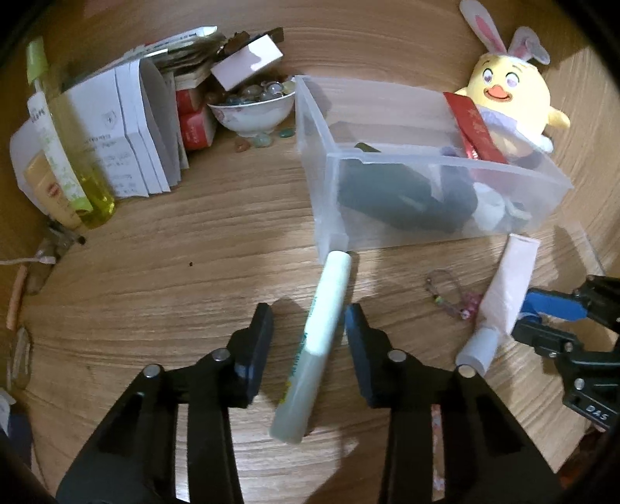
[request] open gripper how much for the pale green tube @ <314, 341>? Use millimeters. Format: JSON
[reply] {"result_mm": 15}
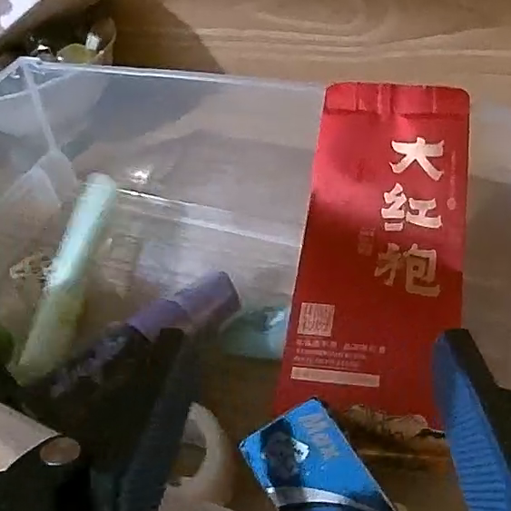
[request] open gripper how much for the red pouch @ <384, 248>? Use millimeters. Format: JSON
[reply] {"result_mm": 54}
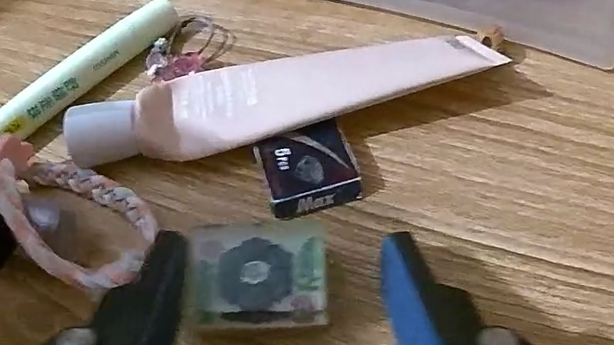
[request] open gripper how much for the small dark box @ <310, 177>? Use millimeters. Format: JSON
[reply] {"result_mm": 27}
